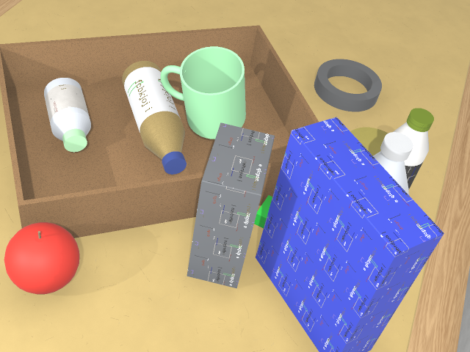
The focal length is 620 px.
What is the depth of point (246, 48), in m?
1.012
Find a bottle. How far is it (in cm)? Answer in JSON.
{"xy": [67, 113], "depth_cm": 82.0}
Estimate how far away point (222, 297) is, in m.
0.725
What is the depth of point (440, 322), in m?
1.623
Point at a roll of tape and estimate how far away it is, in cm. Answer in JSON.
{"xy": [344, 97], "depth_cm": 98.0}
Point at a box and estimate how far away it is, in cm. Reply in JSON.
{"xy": [228, 204], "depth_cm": 63.3}
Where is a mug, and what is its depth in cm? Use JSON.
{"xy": [210, 78], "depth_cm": 88.5}
